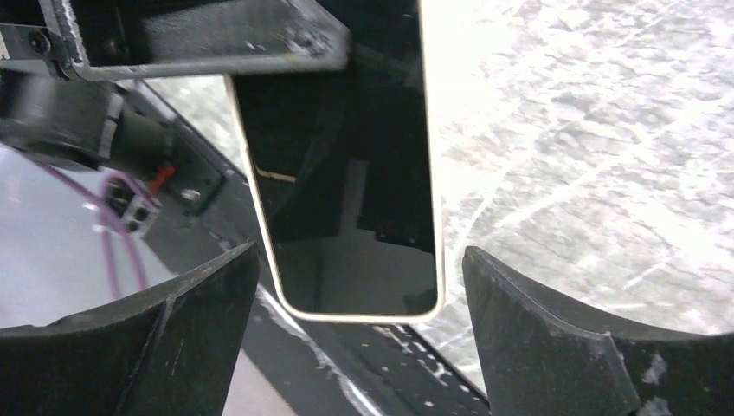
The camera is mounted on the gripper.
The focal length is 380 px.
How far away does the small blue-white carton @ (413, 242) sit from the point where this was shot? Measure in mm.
Can't see any small blue-white carton.
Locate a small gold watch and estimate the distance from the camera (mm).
Not visible.
